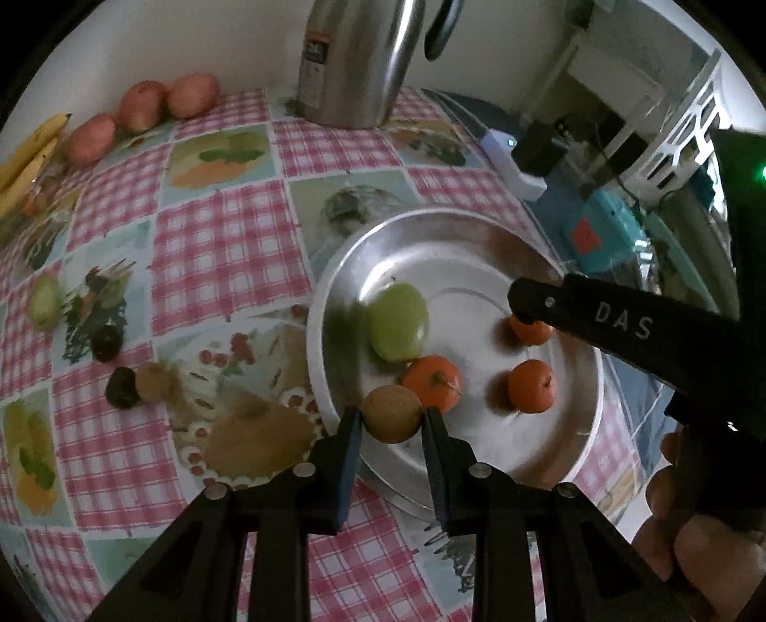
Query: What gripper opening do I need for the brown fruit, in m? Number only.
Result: 0.025
